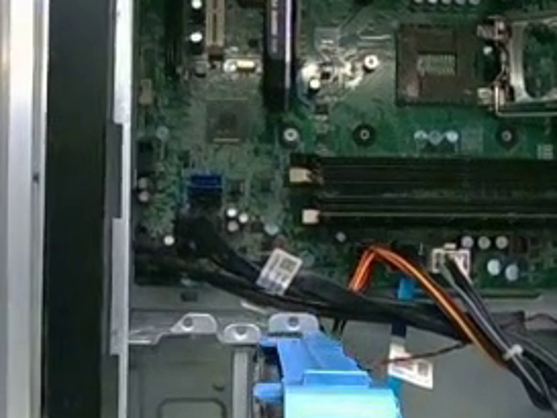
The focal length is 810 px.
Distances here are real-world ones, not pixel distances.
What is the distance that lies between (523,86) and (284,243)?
0.148 meters

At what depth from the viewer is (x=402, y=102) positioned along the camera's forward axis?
16.84 inches

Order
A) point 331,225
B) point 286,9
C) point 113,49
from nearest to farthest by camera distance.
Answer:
1. point 113,49
2. point 286,9
3. point 331,225

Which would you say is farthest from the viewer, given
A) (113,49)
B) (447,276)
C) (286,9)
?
(447,276)

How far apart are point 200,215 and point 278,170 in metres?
0.047

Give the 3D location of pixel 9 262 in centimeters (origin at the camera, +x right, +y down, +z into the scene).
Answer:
(-14.5, 2.9, 43.4)

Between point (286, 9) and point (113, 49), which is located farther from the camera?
point (286, 9)

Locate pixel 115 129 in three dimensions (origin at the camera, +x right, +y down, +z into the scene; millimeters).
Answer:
(-54, -26, 269)

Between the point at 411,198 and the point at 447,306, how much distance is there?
6.9cm

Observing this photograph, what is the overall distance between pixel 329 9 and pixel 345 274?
0.461ft

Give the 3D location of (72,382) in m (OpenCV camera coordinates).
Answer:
(-0.066, 0.055, 0.255)

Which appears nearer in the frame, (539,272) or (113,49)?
(113,49)

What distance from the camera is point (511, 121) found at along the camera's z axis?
43.0 cm

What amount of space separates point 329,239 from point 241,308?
6.0cm

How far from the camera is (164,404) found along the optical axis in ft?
1.383

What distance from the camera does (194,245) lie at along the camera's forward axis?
0.382 meters

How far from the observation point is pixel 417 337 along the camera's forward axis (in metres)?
0.376

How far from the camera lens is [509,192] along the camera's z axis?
0.418 metres

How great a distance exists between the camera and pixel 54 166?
0.262m

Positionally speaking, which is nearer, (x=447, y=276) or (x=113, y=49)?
(x=113, y=49)

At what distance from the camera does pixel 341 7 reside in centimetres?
43.4

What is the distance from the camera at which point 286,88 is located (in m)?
0.362

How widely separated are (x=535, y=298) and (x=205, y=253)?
0.181m
